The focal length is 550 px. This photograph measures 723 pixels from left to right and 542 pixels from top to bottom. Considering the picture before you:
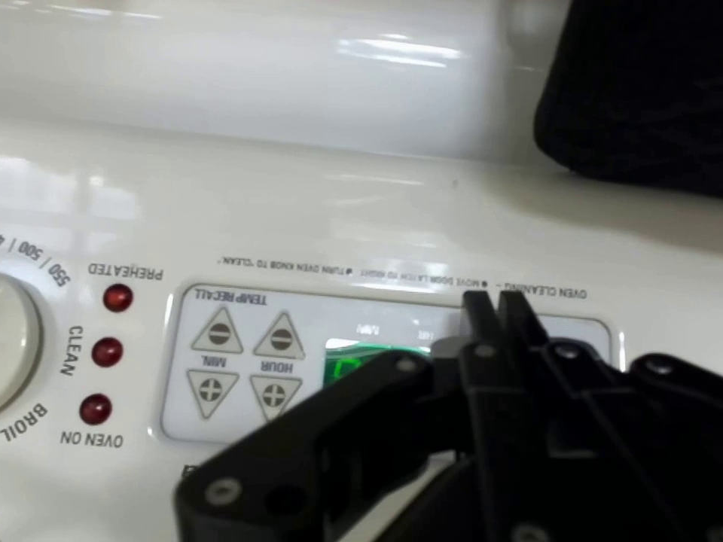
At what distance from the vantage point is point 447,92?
287 millimetres

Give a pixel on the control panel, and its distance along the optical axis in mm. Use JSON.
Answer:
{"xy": [312, 324], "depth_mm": 184}

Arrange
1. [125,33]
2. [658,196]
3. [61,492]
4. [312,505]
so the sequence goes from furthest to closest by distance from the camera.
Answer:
[125,33]
[658,196]
[61,492]
[312,505]

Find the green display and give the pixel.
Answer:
[344, 365]

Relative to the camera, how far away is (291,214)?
7.50 inches

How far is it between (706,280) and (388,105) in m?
0.17

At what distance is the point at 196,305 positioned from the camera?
184mm

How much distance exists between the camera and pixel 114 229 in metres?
0.19

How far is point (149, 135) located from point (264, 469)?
0.487 feet

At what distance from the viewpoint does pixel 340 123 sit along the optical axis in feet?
0.94

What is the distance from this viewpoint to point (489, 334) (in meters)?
0.14

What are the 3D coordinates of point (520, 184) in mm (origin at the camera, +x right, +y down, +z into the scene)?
(57, -31, 195)

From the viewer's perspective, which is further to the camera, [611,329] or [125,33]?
[125,33]

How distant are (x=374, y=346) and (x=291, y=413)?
3.15 inches

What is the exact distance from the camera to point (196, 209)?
19.0 cm

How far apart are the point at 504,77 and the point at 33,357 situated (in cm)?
24.5

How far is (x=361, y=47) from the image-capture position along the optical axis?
292 mm

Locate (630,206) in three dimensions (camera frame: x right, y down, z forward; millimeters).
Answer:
(97, -23, 193)

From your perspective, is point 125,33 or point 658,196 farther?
point 125,33
